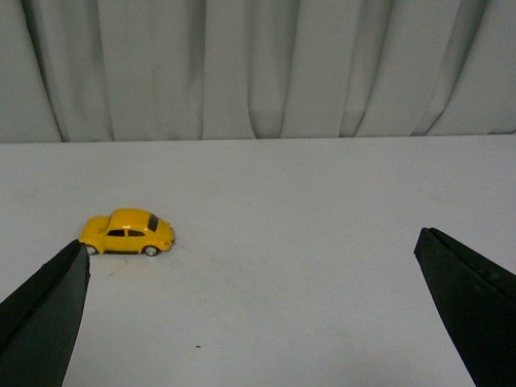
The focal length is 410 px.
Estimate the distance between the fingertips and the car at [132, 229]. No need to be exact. 33 centimetres
